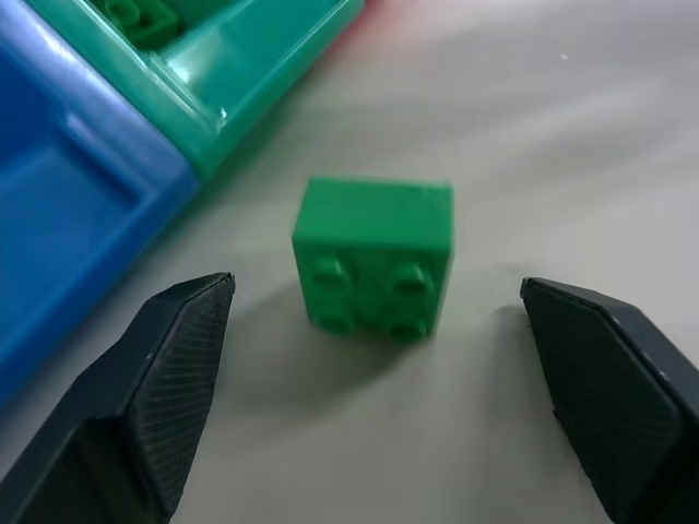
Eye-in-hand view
* **camera depth of the block located at column 374, row 255:** 91 mm
* **camera depth of pixel column 144, row 374:** 61 mm
* **camera depth of pixel column 477, row 463:** 92 mm
